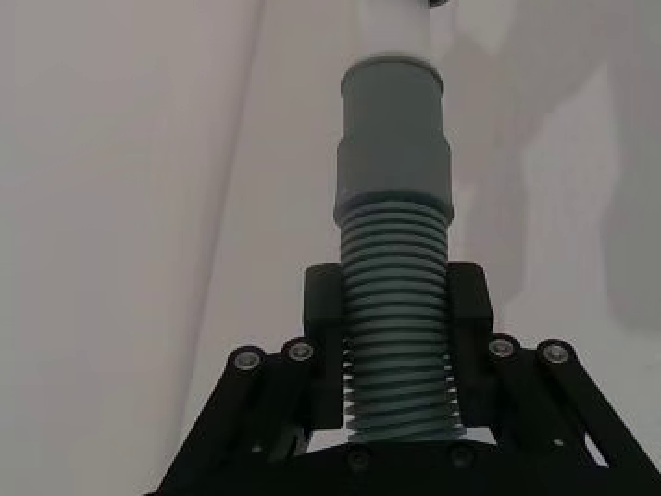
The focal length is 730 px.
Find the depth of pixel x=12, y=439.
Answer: 398 millimeters
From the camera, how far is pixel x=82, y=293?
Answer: 435 millimeters
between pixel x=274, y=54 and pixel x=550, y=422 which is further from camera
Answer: Pixel x=274, y=54
